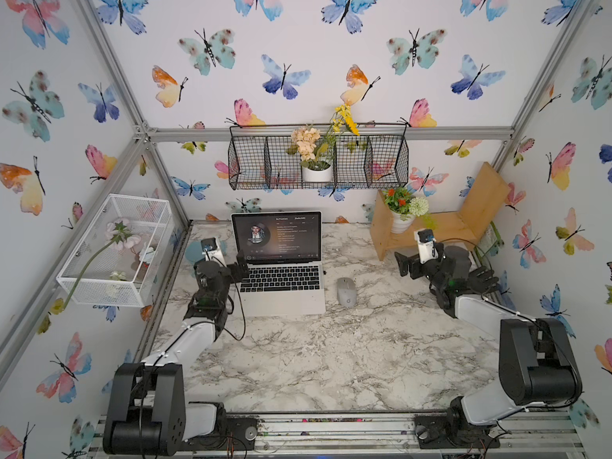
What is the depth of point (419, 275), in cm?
85.0
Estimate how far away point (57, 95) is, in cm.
67.3
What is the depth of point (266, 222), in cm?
100.0
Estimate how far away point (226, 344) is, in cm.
90.7
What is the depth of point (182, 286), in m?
1.042
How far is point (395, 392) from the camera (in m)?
0.822
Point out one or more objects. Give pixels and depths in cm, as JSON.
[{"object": "pink artificial flower with stem", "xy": [118, 233], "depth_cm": 72.9}, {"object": "white pot with beige flowers", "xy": [316, 162], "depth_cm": 90.7}, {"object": "white ribbed flower pot", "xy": [399, 224], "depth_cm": 105.0}, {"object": "green artificial plant with flowers", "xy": [399, 201], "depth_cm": 97.4}]
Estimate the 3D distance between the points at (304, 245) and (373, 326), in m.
0.358
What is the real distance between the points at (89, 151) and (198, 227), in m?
0.497
